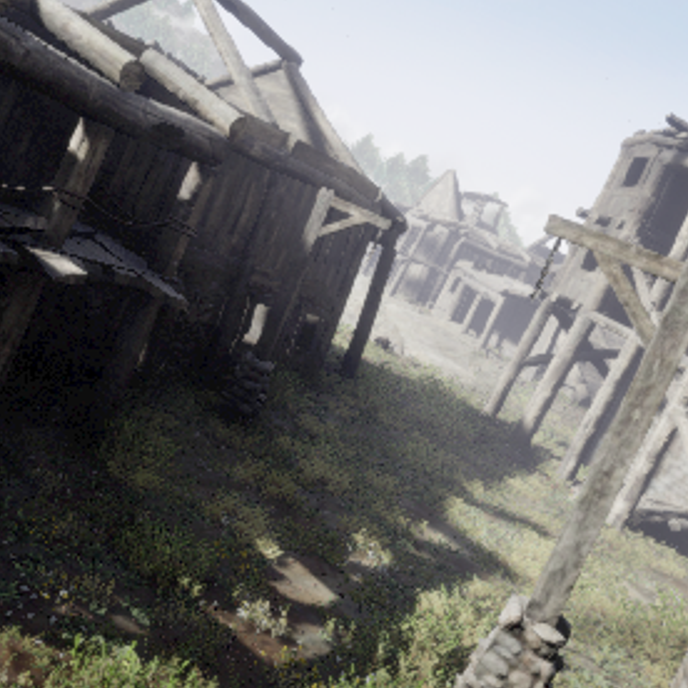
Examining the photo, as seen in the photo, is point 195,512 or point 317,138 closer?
point 195,512

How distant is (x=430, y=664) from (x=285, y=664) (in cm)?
192

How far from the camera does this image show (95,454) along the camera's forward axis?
37.8ft

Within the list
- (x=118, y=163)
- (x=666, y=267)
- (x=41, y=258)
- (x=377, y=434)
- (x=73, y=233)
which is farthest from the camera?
(x=377, y=434)

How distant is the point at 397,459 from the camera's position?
18070 mm

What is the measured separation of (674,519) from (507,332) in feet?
70.8

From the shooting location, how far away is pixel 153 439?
1254 cm

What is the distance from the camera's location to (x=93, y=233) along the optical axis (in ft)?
37.3

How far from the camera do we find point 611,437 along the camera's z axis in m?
7.65

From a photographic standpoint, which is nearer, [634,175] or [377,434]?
[377,434]

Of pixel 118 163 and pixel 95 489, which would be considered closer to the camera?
pixel 95 489

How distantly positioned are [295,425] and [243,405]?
188 centimetres

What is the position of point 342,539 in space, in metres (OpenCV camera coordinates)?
(-0.09, 2.76, 12.36)

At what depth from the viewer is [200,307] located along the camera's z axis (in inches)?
644

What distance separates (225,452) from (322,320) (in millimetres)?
7658

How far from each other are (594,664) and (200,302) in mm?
9189

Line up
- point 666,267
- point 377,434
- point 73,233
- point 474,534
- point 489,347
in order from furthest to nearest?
1. point 489,347
2. point 377,434
3. point 474,534
4. point 73,233
5. point 666,267

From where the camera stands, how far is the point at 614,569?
694 inches

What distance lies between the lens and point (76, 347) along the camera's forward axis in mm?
13900

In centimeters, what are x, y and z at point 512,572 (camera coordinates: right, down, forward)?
(270, 364, 1441)

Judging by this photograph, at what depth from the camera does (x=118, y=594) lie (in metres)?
8.71

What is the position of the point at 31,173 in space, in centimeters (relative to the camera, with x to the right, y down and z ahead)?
(-480, -262, 1153)

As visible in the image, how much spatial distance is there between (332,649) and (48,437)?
481 centimetres
